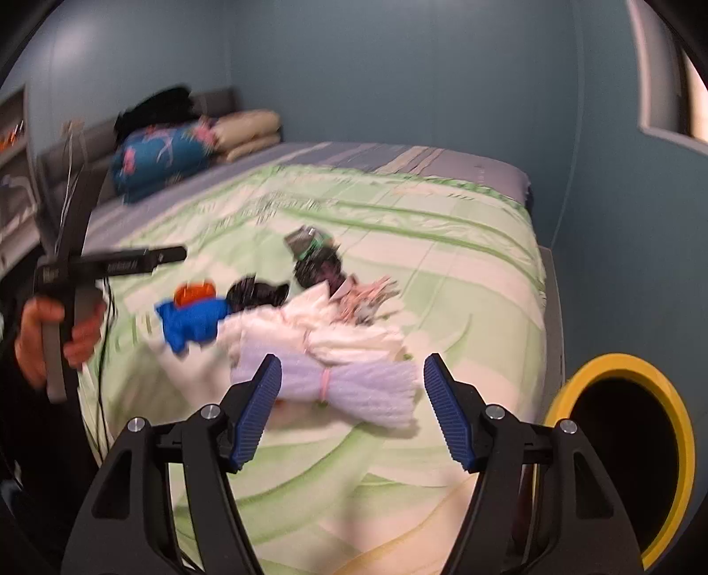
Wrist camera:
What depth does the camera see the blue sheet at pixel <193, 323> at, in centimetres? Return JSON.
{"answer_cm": 28.1}
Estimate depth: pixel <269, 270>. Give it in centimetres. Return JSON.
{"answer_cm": 42.8}
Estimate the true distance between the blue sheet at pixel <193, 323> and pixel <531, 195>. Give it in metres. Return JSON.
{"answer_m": 1.701}
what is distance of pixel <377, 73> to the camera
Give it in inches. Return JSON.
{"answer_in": 51.3}
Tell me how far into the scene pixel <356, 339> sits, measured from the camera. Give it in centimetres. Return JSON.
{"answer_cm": 24.5}
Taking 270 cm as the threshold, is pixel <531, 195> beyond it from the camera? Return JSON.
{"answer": false}
